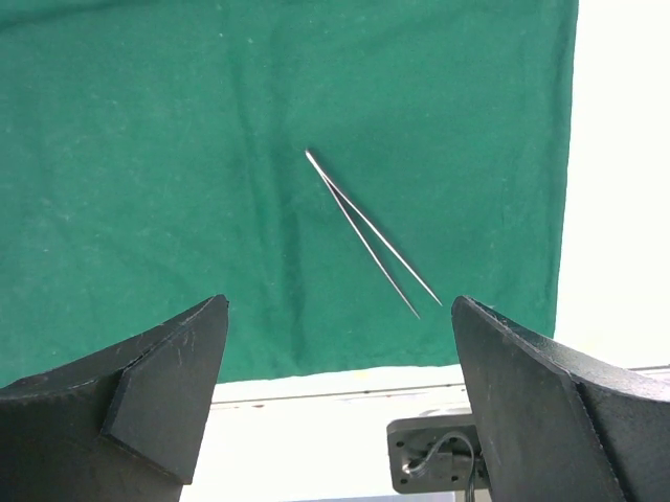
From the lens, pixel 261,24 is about 0.216 meters away.
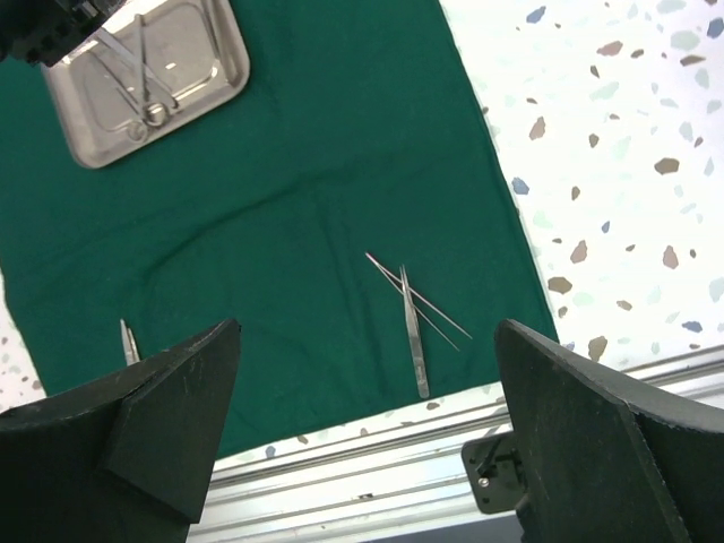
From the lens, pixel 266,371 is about 0.480 meters away.
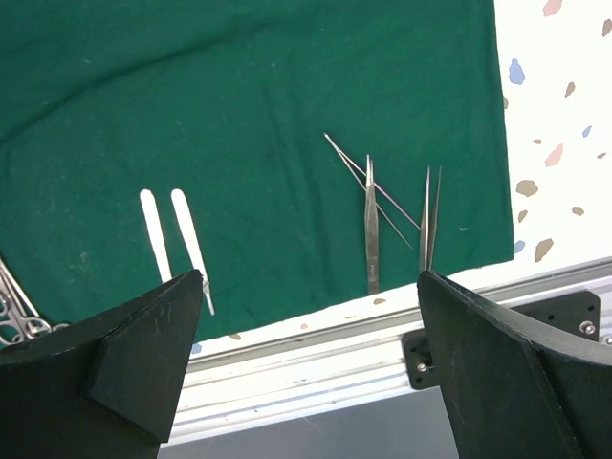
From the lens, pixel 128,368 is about 0.091 meters away.
